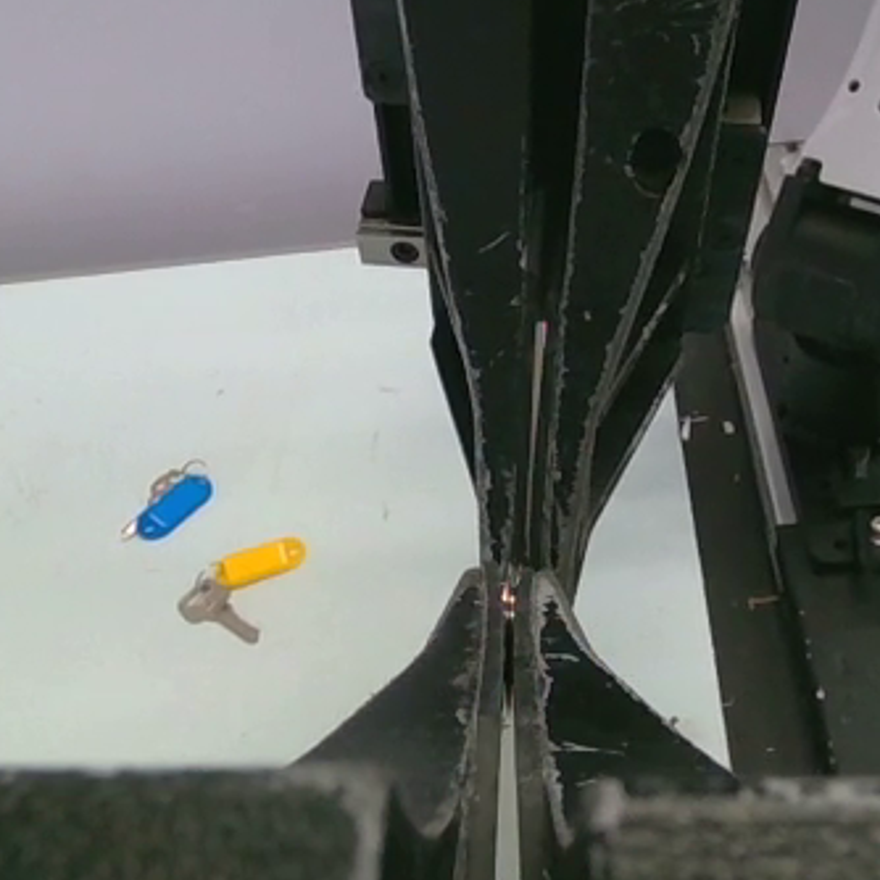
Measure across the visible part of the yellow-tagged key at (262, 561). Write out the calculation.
True size ≈ 4.9 cm
Endpoints: (216, 578), (305, 547)
Size in the image = sqrt((305 - 216)^2 + (578 - 547)^2) = 94 px
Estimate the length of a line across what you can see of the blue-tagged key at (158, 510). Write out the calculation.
True size ≈ 5.7 cm
Endpoints: (124, 539), (203, 473)
Size in the image = sqrt((203 - 124)^2 + (539 - 473)^2) = 103 px
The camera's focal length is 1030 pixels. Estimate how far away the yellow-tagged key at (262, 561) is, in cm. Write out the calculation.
Distance = focal length * true size / size in the image = 1030 * 4.9 / 94 = 53.7 cm
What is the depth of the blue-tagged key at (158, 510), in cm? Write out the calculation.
Distance = focal length * true size / size in the image = 1030 * 5.7 / 103 = 57.0 cm
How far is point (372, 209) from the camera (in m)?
0.216
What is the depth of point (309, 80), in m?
0.744
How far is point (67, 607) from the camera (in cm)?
54.5
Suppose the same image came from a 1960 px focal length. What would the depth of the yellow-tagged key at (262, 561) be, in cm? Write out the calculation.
Distance = focal length * true size / size in the image = 1960 * 4.9 / 94 = 102.2 cm
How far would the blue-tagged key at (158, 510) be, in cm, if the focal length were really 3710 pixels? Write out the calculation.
Distance = focal length * true size / size in the image = 3710 * 5.7 / 103 = 205.3 cm
